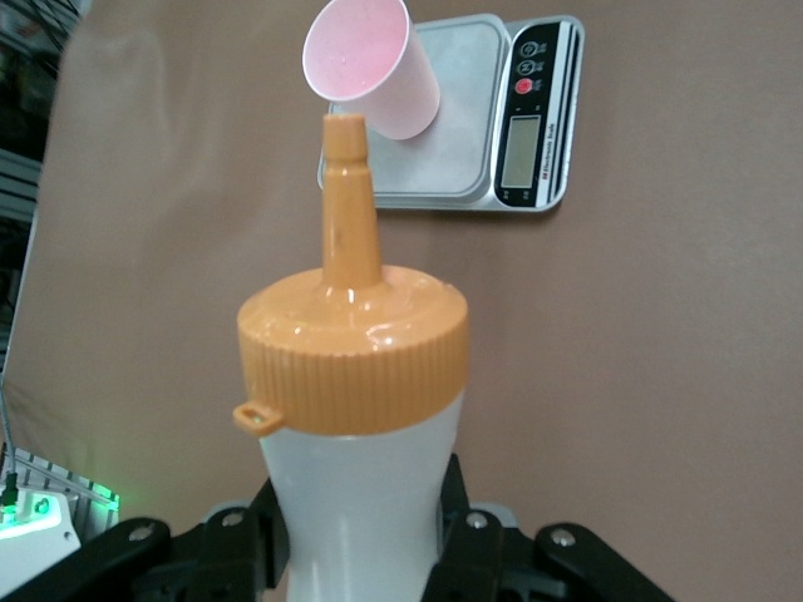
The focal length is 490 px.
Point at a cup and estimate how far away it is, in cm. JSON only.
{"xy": [372, 63], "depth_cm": 35.3}
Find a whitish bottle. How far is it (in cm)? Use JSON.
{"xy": [358, 503], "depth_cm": 10.3}
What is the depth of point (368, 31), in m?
0.33
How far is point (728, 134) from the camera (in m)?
0.32
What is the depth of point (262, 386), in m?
0.10
